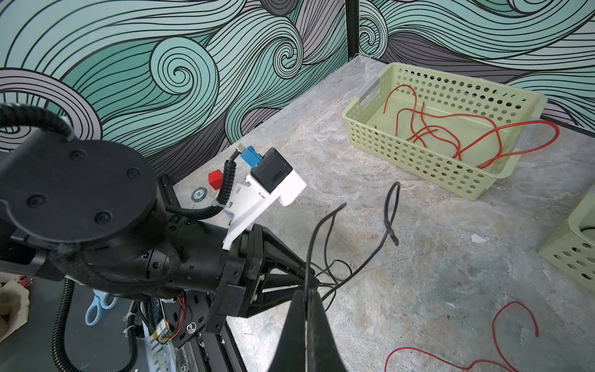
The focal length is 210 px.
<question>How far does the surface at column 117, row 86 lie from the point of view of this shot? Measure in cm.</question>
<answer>43.7 centimeters</answer>
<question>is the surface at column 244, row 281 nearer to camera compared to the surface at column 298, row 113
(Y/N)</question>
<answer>Y</answer>
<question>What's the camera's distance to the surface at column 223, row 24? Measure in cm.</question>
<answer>49.3 centimeters</answer>
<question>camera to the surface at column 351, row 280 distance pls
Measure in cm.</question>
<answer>34.7 centimeters</answer>
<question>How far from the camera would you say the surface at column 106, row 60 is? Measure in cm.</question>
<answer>40.8 centimeters</answer>
